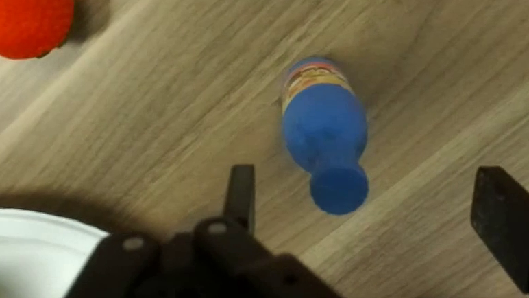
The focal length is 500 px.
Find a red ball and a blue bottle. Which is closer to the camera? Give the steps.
Red ball: pixel (11, 7), depth ≈ 19.8 cm
Blue bottle: pixel (326, 124), depth ≈ 17.3 cm
Comparison: 17.3 < 19.8
Answer: blue bottle
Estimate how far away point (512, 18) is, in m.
0.24
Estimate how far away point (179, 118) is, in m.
0.26
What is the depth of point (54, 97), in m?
0.25
